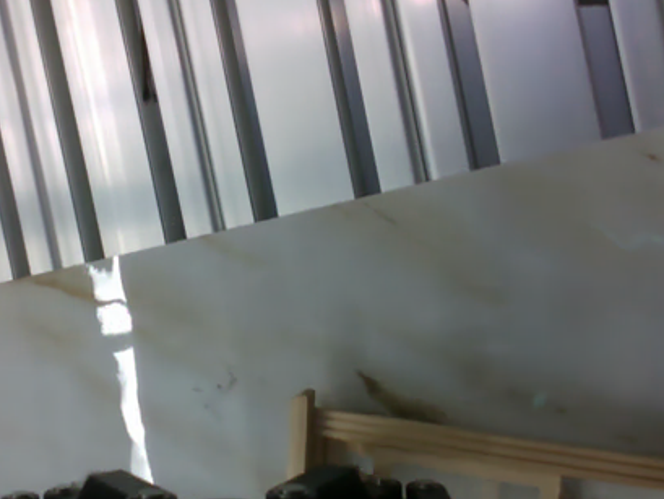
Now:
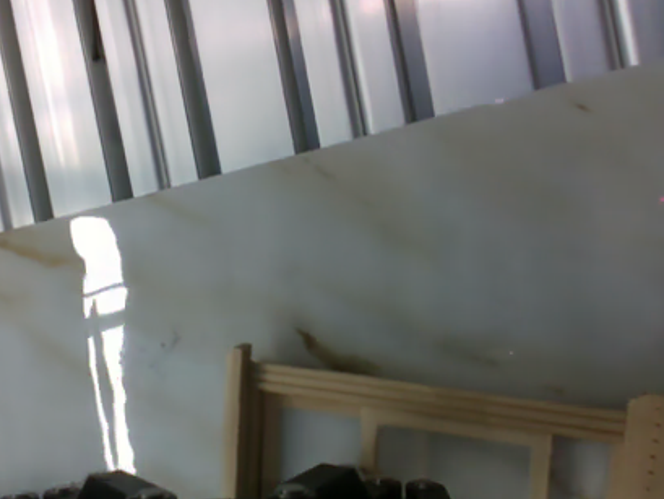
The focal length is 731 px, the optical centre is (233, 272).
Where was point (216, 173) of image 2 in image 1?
[273, 216]
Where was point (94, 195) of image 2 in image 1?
[146, 232]
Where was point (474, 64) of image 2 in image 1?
[541, 109]
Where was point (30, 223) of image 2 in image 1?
[79, 263]
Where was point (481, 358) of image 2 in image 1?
[550, 405]
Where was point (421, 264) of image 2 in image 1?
[487, 309]
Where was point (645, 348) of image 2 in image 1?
out of view
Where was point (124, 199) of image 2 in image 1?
[177, 240]
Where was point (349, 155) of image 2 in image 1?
[409, 199]
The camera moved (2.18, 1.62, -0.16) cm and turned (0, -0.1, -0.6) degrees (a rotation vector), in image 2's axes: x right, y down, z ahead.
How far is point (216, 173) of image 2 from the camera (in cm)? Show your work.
In image 1: (273, 216)
Lens distortion: small
Without the rotation = (273, 216) rotated by (0, 0.1, 0.6) degrees = (275, 216)
Parallax in x = 275 - 216 = 59 px
Pixels from centre = 275 - 233 = 42 px
Depth = (focal length × move right - pixels from centre × move ahead) / parallax = (731 × 2.18 - 42 × (-0.16)) / 59 = (1593.58 - (-6.72)) / 59 = 1600.3 / 59 = 27.1 cm
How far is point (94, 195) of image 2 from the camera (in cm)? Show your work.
In image 1: (146, 232)
Lens distortion: small
Without the rotation = (146, 232) rotated by (0, 0.1, 0.6) degrees = (148, 231)
Parallax in x = 148 - 94 = 54 px
Pixels from centre = 148 - 233 = -85 px
Depth = (focal length × move right - pixels from centre × move ahead) / parallax = (731 × 2.18 - (-85) × (-0.16)) / 54 = (1593.58 - 13.6) / 54 = 1579.98 / 54 = 29.3 cm
